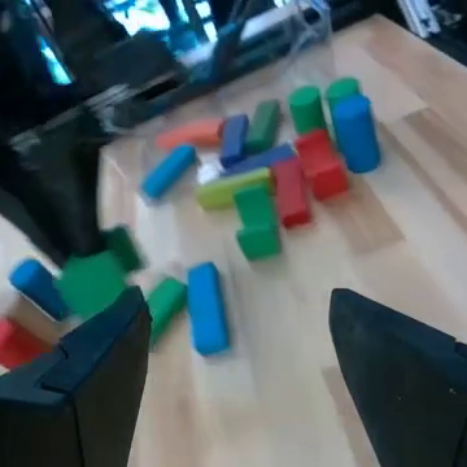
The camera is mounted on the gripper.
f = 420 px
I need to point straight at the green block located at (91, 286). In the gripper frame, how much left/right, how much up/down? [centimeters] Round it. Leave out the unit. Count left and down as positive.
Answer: +7, +4
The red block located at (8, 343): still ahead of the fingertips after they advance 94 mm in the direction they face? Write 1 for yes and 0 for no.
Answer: 1
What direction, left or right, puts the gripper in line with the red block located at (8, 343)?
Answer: left
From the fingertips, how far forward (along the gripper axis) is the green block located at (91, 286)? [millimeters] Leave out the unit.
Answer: 102
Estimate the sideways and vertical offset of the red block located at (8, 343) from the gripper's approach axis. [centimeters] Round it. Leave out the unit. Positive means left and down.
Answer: +16, +13
